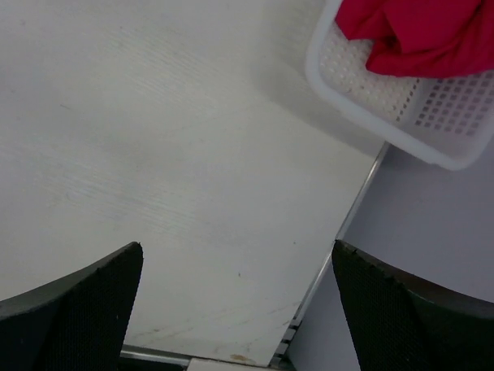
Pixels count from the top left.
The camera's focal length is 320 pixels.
### What horizontal direction in the frame should the red cloth located at (427,38) be shifted so that it lines up with the gripper?
left

### with the basket located at (439,120) stationary, does the gripper need to move left to line up with it? Yes or no?
no

### which way does the red cloth located at (427,38) move in the image to get to the basket located at (439,120), up or down?
down

